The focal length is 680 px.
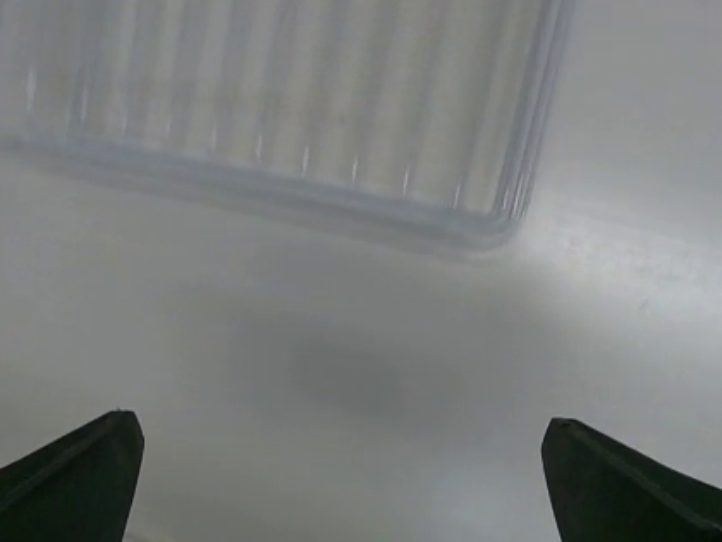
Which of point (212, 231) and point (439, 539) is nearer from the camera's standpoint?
point (439, 539)

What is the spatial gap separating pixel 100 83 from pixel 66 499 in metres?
0.404

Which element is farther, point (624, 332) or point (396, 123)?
point (396, 123)

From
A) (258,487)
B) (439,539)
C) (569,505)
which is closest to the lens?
(569,505)

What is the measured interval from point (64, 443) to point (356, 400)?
303mm

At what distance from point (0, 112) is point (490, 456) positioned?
401 millimetres

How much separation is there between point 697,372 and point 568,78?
0.583 ft

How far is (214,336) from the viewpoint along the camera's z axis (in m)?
0.435

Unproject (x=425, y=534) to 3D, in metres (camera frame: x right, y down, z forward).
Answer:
(0.040, 0.162, 0.403)

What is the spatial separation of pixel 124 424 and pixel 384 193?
0.951 feet

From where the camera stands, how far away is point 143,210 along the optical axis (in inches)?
17.61

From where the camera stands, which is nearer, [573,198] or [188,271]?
[573,198]

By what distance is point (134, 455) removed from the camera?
5.72 inches

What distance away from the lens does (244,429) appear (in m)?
0.430

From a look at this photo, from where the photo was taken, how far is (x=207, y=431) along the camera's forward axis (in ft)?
1.431

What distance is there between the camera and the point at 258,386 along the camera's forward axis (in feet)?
1.404

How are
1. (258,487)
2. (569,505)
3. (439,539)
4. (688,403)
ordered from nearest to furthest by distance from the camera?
(569,505), (688,403), (439,539), (258,487)

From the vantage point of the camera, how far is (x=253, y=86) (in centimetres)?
43.0

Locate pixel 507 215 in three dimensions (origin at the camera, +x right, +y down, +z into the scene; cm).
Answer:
(8.4, -3.1, 39.4)

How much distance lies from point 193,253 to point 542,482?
0.259 m

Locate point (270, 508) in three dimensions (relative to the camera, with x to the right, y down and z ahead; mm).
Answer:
(-59, 154, 426)

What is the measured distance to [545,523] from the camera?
38.8 cm

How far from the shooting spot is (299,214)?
42.3cm
